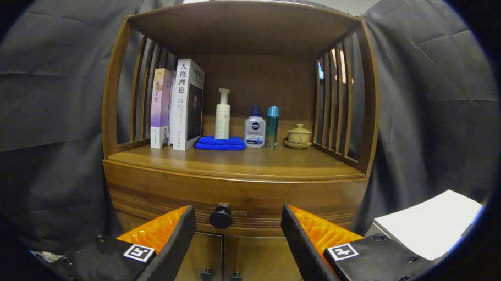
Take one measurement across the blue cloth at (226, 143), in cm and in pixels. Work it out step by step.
Physical span ≈ 13.0 cm
Edges: (196, 143), (244, 143)
Span in pixels = 244 - 196 = 48 px
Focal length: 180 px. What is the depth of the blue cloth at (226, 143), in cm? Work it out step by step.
Depth = focal length · physical span / span in pixels = 180 · 13.0 / 48 = 48.8 cm
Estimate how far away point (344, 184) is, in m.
0.277
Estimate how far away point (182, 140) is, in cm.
44.0
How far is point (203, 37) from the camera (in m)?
0.448
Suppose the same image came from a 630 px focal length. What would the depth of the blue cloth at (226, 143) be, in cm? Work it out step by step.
Depth = focal length · physical span / span in pixels = 630 · 13.0 / 48 = 170.6 cm
